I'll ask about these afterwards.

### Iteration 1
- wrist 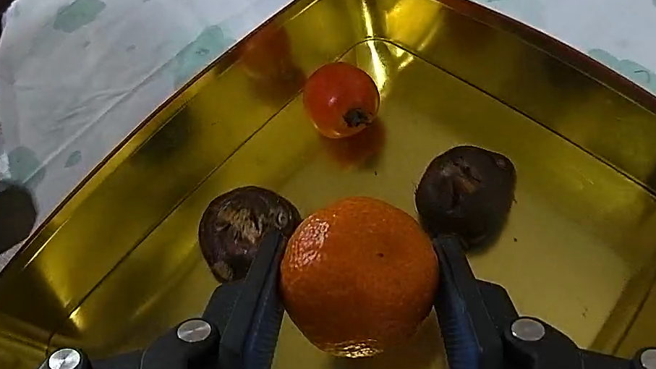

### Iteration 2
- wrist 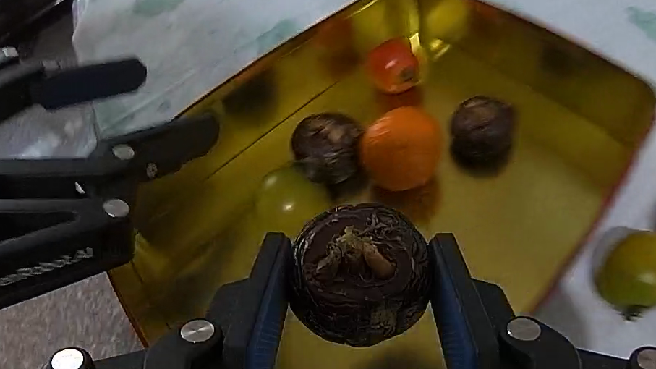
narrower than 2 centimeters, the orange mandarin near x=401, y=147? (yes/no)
No.
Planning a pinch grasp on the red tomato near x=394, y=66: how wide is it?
Around 2.8 centimeters.
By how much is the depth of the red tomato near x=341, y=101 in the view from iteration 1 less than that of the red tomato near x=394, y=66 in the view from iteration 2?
7.4 centimeters.
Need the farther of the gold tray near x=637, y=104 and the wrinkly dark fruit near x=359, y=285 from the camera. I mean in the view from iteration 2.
The gold tray.
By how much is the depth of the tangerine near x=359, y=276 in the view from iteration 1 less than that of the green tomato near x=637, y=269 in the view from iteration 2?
5.2 centimeters.
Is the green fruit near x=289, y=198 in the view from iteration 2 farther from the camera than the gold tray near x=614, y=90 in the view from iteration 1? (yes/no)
Yes.
